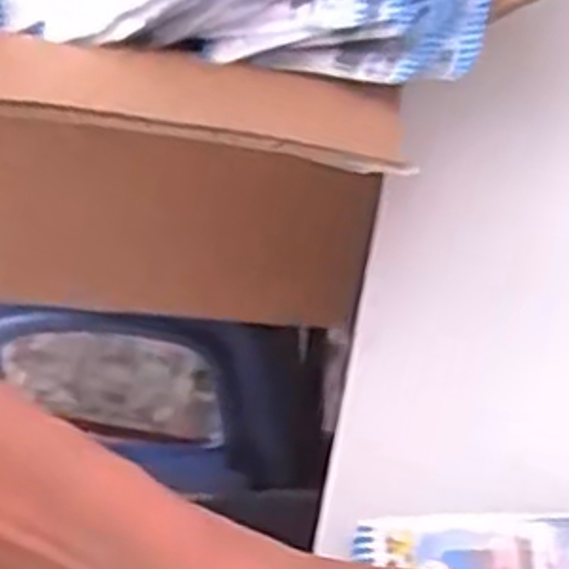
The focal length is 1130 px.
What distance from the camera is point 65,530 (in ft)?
1.117

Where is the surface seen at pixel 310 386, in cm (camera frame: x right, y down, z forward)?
(2.6, 9.9, 108.1)

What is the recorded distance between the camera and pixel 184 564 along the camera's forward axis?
321 millimetres

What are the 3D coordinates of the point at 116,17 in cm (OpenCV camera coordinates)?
(-7.5, -12.0, 52.9)

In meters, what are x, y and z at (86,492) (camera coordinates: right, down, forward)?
(-0.059, 0.063, 0.340)

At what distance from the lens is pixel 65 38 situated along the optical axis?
55.5 cm

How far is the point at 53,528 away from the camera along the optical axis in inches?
13.46

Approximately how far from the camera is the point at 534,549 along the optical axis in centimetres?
43.5

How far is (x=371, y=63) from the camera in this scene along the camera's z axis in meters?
0.508

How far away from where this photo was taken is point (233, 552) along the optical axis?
1.059 feet

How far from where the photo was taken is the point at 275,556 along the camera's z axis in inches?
12.82

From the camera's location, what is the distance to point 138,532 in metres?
0.330
